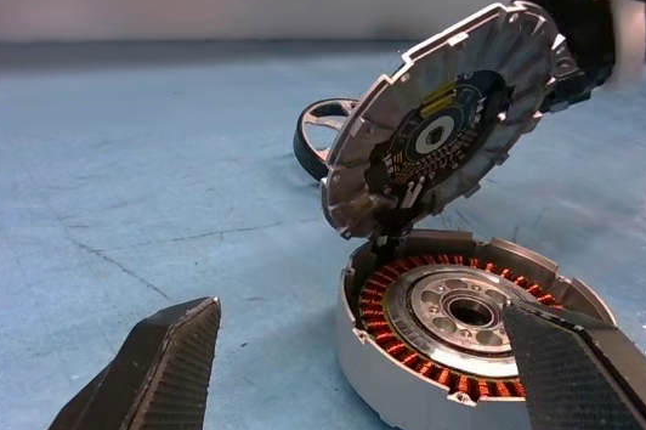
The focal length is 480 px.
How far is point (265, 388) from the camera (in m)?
0.177
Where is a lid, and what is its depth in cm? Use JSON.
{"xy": [428, 131], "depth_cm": 16.1}
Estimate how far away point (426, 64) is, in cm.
12.8
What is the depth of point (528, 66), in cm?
15.2
